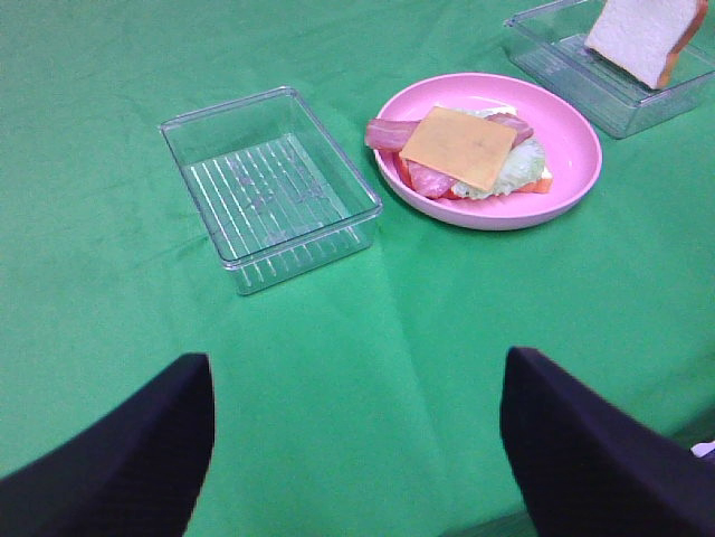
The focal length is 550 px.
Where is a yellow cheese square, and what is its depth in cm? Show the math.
Position in the image: (453, 142)
Edge pixels: (416, 126), (503, 161)
Size in the image = sqrt((503 - 416)^2 + (161 - 126)^2) = 94 px
True size ≈ 8.4 cm
Depth = focal length * true size / size in the image = 550 * 8.4 / 94 = 49.1 cm
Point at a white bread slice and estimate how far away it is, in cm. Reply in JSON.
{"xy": [639, 34], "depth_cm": 60.7}
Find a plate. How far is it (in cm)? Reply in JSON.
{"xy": [570, 140], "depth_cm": 53.8}
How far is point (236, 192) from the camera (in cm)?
51.1
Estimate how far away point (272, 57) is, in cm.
66.5
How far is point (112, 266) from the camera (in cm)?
45.5
